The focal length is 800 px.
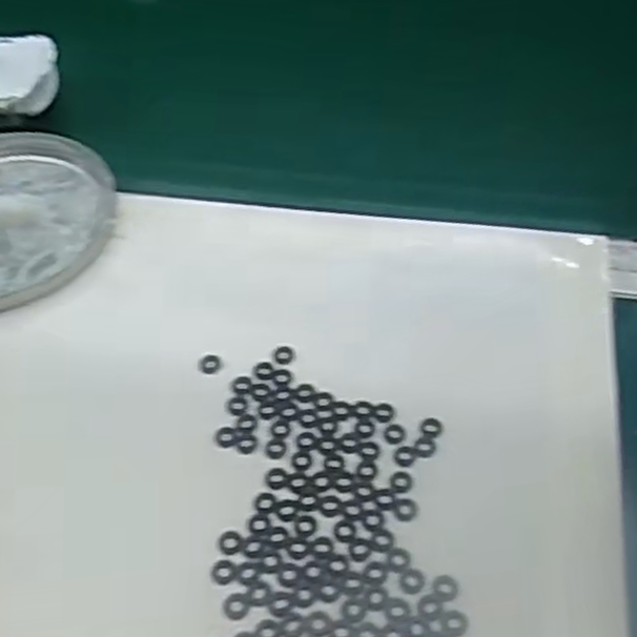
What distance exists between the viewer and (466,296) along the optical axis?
417 millimetres

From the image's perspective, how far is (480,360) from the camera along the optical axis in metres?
0.392

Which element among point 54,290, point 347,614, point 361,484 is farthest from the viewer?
point 54,290

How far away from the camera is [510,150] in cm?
93.4

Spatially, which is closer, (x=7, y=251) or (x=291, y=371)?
(x=291, y=371)

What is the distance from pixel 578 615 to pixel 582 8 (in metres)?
0.711

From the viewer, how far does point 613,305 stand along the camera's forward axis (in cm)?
40.0

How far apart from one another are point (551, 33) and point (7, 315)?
0.671m

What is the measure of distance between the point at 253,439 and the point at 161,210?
166 mm

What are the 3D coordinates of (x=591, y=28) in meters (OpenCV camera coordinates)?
(0.291, -0.308, 0.836)

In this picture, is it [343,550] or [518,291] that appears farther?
[518,291]

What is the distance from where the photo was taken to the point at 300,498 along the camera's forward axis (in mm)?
353

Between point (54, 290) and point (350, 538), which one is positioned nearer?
point (350, 538)

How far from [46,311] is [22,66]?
0.607 feet

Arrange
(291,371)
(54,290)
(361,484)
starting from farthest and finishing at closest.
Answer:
(54,290), (291,371), (361,484)

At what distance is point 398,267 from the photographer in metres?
0.437

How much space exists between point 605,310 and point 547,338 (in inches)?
1.41

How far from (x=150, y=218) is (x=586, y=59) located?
584mm

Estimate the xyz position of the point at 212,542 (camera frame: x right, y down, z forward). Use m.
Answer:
(-0.045, 0.096, 0.343)

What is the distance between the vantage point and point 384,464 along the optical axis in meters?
0.359

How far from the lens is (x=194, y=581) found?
0.333m

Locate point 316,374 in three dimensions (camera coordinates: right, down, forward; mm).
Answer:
(0, 28, 392)

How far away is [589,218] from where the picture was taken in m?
0.910
